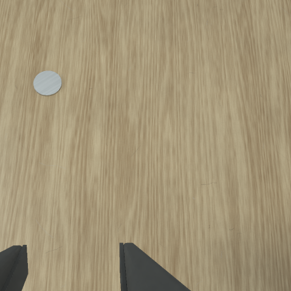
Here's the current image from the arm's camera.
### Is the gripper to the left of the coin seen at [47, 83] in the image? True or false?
false

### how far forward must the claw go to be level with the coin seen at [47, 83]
~8.1 in

